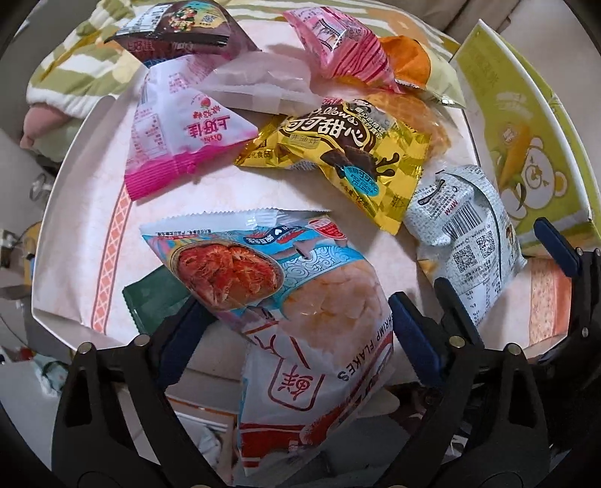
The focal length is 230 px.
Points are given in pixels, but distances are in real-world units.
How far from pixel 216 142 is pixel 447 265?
0.574 feet

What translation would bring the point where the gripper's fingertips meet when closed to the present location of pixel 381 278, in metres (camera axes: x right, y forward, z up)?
(0.056, 0.023, 0.002)

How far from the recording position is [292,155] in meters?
0.138

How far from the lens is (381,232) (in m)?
0.162

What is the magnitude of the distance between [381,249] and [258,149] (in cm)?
11.2

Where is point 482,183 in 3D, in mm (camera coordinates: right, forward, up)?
(122, 118, 32)

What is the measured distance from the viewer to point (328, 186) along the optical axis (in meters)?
0.164

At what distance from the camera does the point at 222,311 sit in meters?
0.074

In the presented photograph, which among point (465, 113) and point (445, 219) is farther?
point (465, 113)

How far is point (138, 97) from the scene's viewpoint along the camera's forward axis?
0.162 metres

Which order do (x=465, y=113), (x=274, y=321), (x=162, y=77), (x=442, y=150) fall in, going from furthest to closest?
1. (x=465, y=113)
2. (x=442, y=150)
3. (x=162, y=77)
4. (x=274, y=321)

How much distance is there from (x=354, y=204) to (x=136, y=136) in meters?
0.163

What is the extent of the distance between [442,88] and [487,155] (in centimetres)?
9.3

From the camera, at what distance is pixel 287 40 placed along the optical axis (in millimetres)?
208

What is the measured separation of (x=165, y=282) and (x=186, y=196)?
6.1 cm

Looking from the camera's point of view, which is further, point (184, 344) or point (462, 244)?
point (462, 244)

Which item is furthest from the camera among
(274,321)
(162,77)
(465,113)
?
(465,113)

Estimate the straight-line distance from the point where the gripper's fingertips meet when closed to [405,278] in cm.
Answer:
8.1

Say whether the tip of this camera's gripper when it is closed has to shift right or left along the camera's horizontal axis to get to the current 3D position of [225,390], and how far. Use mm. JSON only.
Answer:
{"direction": "left", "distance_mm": 48}

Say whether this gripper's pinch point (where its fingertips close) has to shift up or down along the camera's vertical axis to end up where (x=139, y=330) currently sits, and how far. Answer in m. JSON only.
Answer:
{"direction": "down", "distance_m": 0.034}

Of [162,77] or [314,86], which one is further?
[314,86]

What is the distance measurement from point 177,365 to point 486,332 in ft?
0.811

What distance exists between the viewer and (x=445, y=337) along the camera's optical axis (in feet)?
0.226

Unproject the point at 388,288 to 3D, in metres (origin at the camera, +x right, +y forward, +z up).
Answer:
(0.062, 0.153, -0.040)

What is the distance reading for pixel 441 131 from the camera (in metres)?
0.174

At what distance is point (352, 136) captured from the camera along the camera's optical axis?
0.129 m

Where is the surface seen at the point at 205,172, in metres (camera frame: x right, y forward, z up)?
(-0.069, 0.153, 0.042)
